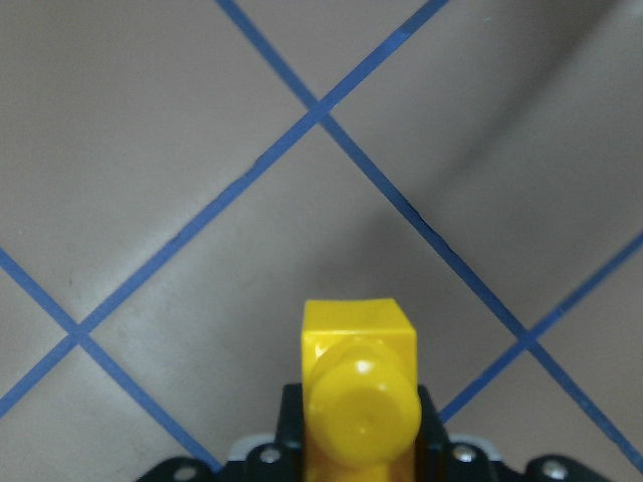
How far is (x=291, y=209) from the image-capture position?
0.339 m

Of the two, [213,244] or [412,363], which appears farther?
[213,244]

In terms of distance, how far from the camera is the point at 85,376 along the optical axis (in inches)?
13.56

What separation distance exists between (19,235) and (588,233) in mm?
419

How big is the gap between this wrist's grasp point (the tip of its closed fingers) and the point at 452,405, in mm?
228

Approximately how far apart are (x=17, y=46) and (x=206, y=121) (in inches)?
5.41

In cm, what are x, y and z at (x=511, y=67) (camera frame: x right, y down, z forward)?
(13.6, -12.7, 33.7)

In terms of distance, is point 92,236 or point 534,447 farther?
point 534,447

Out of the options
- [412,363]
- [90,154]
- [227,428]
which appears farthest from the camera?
[227,428]

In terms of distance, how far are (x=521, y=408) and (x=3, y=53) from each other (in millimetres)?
459

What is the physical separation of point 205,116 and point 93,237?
0.118 metres

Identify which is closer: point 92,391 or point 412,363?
point 412,363

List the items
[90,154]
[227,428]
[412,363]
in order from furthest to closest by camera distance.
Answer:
[227,428]
[90,154]
[412,363]

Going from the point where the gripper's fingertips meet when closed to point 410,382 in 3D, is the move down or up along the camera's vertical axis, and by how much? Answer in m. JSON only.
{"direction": "up", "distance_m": 0.021}

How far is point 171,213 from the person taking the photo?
33.6 centimetres

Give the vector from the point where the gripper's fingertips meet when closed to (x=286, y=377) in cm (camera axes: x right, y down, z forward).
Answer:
(-4.0, 4.3, 19.0)

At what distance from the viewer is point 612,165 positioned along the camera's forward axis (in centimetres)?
34.8

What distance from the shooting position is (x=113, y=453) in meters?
0.351

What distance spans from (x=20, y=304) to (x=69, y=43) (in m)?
0.189

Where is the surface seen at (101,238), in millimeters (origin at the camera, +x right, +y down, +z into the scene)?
(-160, -3, 336)

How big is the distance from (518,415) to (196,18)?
1.246 ft

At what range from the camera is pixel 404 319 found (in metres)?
0.137

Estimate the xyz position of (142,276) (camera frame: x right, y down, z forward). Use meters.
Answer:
(-0.133, 0.025, 0.340)

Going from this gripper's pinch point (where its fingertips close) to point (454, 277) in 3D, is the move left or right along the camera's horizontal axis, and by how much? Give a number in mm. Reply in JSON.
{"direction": "right", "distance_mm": 86}

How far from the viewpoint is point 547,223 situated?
13.78 inches

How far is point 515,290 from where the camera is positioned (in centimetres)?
35.4

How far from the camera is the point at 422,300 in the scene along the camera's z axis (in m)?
0.351
